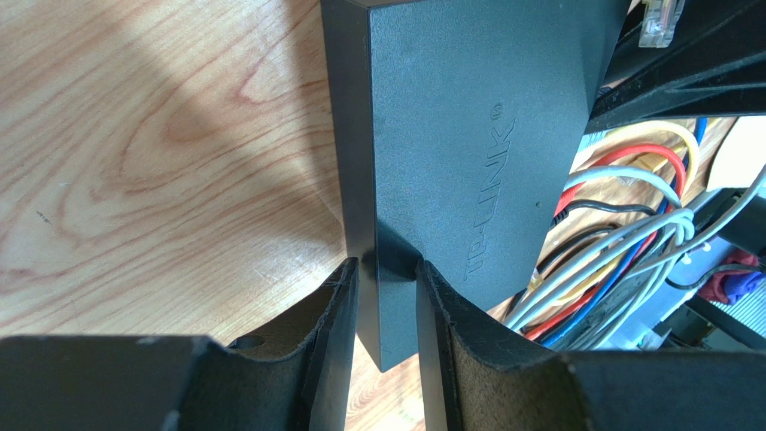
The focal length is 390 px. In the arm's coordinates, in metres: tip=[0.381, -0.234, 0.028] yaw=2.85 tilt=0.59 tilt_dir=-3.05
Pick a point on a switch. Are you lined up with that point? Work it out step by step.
Switch: pixel (467, 134)
Spot straight below the gripper: (386, 268)
Error right in the picture ≈ 0.025 m
Error up in the picture ≈ 0.052 m
Picture right, in the arm's axes = (cos(yaw), sin(yaw)) = (cos(2.85), sin(2.85)) = (-0.958, 0.287)
Picture up, in the arm's axes = (-sin(yaw), cos(yaw)) = (-0.287, -0.958)
Move = error right × picture right + error up × picture up = 0.025 × (-0.958, 0.287) + 0.052 × (-0.287, -0.958) = (-0.039, -0.043) m
New position = tip + move = (0.381, -0.234) + (-0.039, -0.043) = (0.342, -0.277) m
Length of the move = √((-0.039)² + (-0.043)²) = 0.058 m
Lined up (within 0.02 m)? 0.058 ≥ 0.02, so no
